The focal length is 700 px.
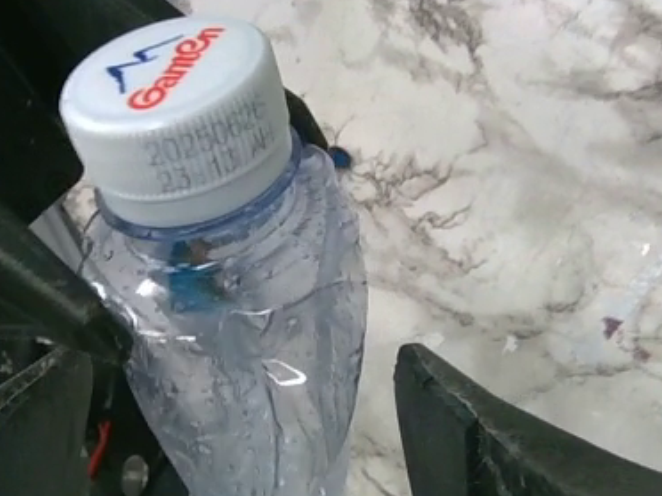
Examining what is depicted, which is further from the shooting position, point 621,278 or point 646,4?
point 646,4

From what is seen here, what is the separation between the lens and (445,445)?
0.344 feet

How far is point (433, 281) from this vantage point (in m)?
0.372

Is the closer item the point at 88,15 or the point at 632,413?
the point at 88,15

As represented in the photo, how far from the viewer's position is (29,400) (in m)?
0.106

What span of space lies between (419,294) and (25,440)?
287 millimetres

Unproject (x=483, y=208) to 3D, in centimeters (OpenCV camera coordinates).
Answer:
(7.7, -2.0, 36.5)

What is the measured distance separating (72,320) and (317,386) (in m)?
0.042

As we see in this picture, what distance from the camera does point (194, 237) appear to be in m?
0.098

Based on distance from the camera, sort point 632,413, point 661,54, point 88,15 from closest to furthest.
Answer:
point 88,15
point 632,413
point 661,54

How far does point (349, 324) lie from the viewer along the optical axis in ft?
0.388

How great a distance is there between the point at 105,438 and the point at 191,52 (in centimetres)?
46.9

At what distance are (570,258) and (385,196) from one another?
119 millimetres

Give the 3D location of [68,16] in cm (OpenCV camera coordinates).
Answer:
(-5.6, -5.0, 14.6)

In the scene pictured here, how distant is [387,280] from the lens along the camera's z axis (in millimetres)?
392

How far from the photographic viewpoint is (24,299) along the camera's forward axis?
4.71 inches

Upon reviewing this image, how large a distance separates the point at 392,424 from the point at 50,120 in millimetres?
247

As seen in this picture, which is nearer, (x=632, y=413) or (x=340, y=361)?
(x=340, y=361)

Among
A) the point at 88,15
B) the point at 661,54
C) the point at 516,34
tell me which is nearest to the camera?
the point at 88,15

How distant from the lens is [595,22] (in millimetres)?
355

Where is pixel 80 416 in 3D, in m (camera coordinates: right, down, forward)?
(-0.050, 0.034, 0.136)

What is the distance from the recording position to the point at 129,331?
0.107m

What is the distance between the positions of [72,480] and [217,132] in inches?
3.09
